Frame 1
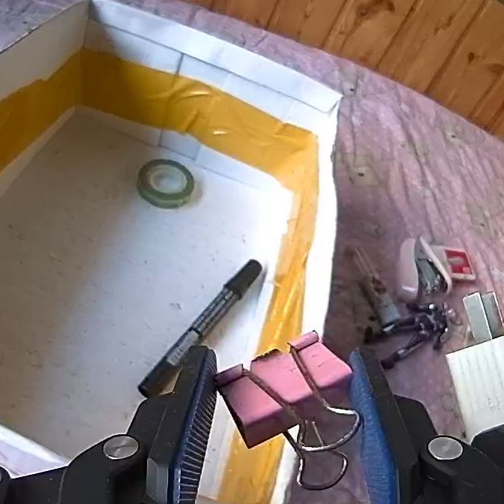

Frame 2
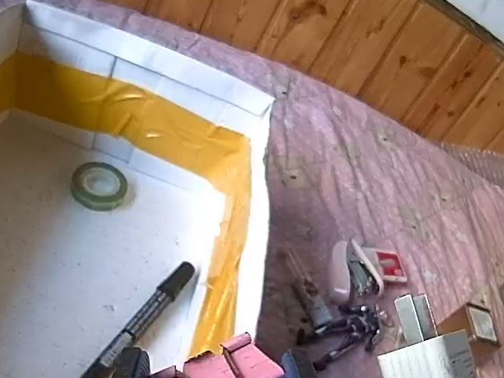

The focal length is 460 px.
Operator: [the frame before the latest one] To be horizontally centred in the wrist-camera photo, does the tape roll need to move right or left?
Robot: Right.
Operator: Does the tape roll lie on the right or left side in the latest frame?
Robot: Left.
